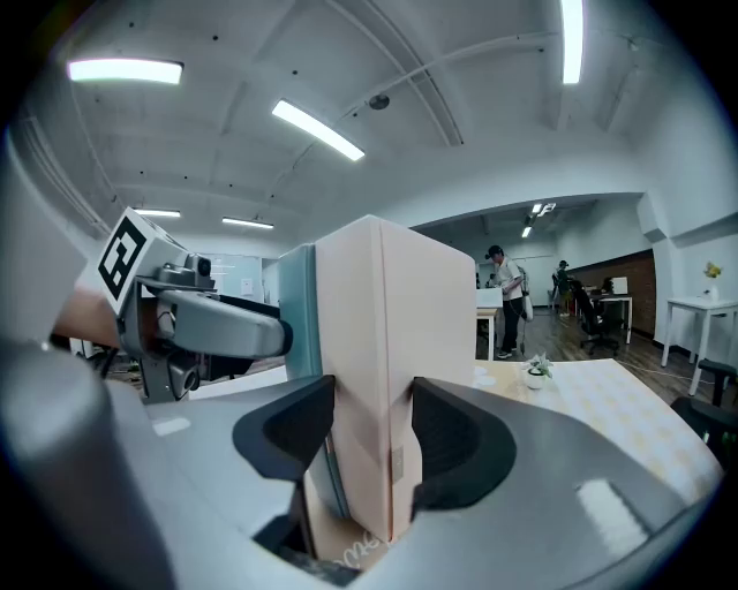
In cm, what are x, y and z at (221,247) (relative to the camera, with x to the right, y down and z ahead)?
(-405.0, -121.6, 376.2)

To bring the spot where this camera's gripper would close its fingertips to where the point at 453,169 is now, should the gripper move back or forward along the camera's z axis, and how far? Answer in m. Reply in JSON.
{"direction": "forward", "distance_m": 2.140}

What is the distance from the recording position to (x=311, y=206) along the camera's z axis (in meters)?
4.539

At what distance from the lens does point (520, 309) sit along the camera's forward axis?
7.051 feet

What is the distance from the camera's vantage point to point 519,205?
1.819 meters

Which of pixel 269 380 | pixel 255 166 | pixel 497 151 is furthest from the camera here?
pixel 255 166

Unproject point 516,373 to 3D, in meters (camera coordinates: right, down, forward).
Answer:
(0.450, 0.256, 0.423)

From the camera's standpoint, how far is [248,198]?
341.8 centimetres

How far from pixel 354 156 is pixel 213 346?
250.3cm

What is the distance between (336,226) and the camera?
13.061 ft

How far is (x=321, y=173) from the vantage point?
319.2 centimetres

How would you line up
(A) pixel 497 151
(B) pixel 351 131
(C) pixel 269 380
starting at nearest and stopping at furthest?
(C) pixel 269 380, (A) pixel 497 151, (B) pixel 351 131

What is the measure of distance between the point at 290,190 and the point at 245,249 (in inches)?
83.43

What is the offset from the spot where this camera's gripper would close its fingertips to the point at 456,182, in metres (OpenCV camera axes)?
(1.291, -1.734, 2.154)

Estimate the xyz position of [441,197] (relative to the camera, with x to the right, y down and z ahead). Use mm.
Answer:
(1080, -1486, 2434)

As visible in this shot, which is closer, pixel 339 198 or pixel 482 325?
pixel 482 325

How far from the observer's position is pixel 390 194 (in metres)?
2.990

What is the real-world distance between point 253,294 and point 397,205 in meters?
4.426

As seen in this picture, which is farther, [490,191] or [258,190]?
[258,190]

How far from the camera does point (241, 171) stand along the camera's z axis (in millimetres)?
2635

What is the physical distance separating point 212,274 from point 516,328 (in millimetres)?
6623

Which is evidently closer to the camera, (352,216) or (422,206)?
(422,206)

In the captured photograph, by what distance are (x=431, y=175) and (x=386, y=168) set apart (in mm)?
970

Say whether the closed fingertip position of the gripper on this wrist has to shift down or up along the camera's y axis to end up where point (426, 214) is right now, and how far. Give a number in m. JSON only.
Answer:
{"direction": "up", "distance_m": 1.304}

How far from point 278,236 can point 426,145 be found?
4679 millimetres

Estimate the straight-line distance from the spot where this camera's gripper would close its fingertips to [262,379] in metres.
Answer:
0.629

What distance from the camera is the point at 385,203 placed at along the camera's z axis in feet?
10.074
